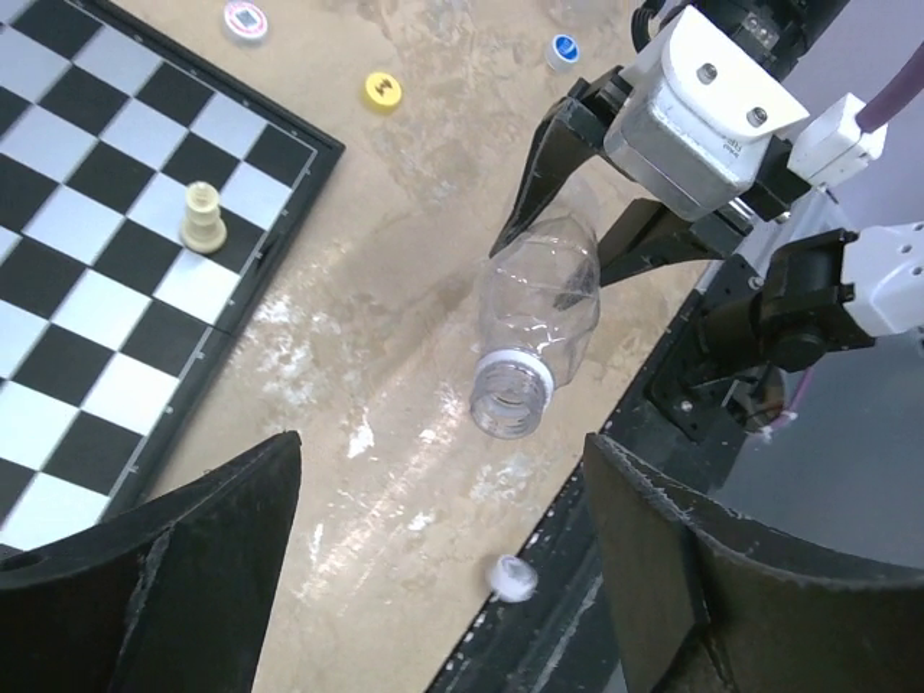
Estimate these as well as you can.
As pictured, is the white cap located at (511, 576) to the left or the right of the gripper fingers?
Right.
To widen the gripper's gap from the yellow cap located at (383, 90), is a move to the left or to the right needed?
Right.
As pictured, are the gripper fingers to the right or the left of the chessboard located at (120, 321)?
Right.
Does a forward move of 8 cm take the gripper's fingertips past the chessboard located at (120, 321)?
No.
